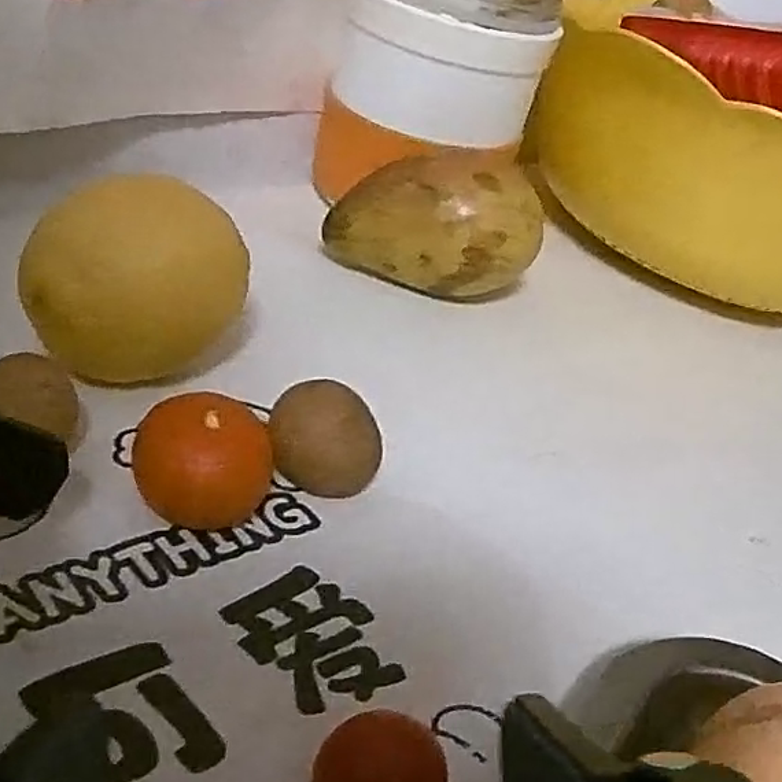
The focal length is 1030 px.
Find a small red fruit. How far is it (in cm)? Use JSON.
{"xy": [379, 777], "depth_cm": 17.3}
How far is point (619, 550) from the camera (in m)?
0.27
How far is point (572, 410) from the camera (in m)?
0.32
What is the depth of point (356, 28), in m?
0.35
